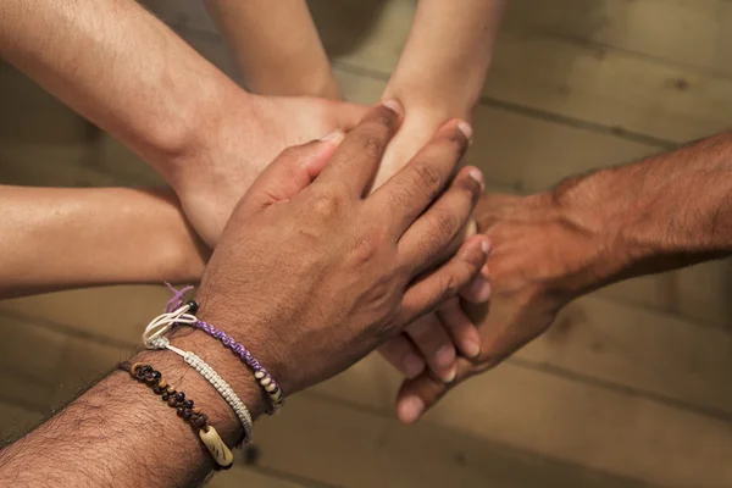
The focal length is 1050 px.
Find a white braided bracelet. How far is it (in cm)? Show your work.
Pixel: (212, 381)
Edge pixels: (156, 337), (253, 423)
Apparent size = sqrt((253 - 156)^2 + (423 - 337)^2) = 130 px
Physical size: about 5.7 cm
Depth = focal length * physical size / apparent size = 1050 * 5.7 / 130 = 46.0 cm
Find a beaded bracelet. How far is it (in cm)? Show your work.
Pixel: (192, 320)
Edge pixels: (165, 309), (283, 393)
Apparent size = sqrt((283 - 165)^2 + (393 - 309)^2) = 145 px
Physical size: about 6.6 cm
Depth = focal length * physical size / apparent size = 1050 * 6.6 / 145 = 47.8 cm
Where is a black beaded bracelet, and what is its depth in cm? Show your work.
Pixel: (182, 410)
Edge pixels: (123, 361), (233, 460)
Apparent size = sqrt((233 - 123)^2 + (460 - 361)^2) = 148 px
Physical size: about 6.4 cm
Depth = focal length * physical size / apparent size = 1050 * 6.4 / 148 = 45.4 cm
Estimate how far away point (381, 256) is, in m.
0.512
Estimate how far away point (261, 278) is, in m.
0.492
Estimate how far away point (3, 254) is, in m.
0.565
